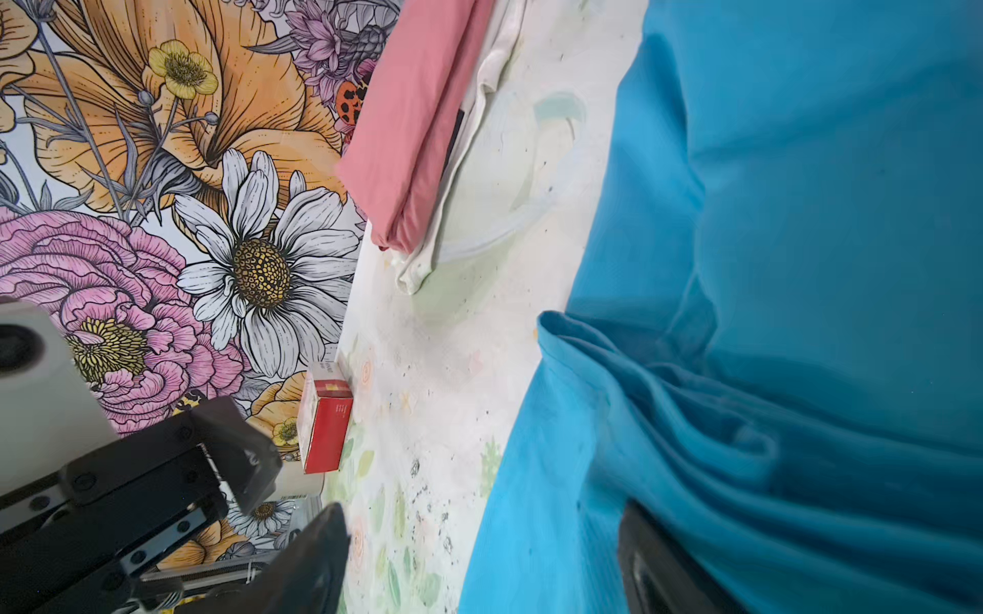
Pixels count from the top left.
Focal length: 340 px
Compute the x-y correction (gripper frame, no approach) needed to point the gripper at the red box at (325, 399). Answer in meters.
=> left: 0.208 / down: 0.199
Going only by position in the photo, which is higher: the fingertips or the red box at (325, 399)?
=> the red box at (325, 399)
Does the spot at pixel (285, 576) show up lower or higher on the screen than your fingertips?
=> lower
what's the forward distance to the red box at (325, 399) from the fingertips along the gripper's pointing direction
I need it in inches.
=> 11.6
